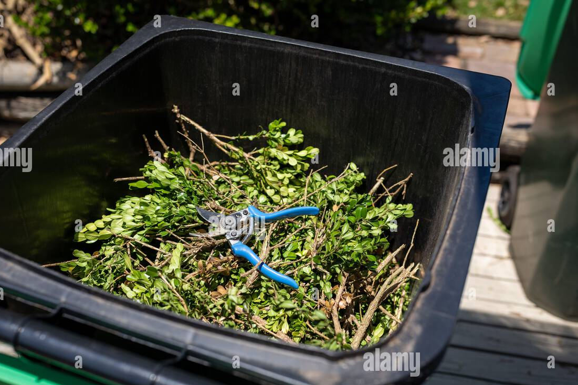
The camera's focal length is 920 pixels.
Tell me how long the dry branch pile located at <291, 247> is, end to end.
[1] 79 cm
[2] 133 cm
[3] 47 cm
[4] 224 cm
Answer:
3
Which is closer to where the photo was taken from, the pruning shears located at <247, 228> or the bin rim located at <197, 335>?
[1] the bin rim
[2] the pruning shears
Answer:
1
